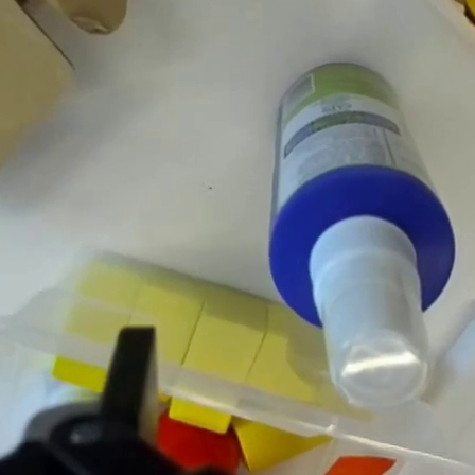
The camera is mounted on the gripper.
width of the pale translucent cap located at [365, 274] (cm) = 2
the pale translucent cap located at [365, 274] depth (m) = 0.19
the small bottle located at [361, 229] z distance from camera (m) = 0.20
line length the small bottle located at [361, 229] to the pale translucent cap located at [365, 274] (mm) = 16
